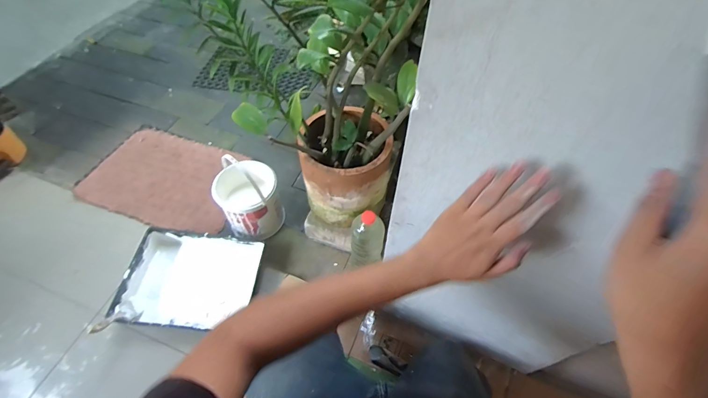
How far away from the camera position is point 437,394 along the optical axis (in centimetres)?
62.8

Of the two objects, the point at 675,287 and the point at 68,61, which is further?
the point at 68,61

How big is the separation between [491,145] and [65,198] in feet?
4.84

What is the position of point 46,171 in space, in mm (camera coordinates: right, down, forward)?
(-1223, -111, 1356)

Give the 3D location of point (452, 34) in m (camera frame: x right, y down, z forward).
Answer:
(0.088, -0.147, 0.302)

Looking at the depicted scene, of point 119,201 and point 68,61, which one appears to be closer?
point 119,201

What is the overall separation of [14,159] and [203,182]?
31.22 inches

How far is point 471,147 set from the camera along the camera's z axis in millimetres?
391

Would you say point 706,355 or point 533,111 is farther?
point 533,111

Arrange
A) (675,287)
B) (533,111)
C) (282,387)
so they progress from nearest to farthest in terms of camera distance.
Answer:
(675,287)
(533,111)
(282,387)

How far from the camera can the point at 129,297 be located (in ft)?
3.20

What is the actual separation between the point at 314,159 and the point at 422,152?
0.46 m

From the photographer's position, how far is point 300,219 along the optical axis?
45.94 inches

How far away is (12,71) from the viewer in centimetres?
198.0

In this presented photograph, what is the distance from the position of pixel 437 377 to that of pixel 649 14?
65.7 centimetres

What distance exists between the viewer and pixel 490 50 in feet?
0.99

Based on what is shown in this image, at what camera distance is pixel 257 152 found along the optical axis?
4.491 ft

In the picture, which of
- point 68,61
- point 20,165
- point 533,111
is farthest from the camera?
point 68,61

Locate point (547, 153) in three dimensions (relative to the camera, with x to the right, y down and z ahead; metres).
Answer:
(0.202, -0.047, 0.355)

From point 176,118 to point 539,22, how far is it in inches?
64.33

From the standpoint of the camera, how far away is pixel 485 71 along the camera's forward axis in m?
0.32

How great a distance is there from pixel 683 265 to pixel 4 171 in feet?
6.37

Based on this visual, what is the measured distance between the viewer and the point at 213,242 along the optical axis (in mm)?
1069
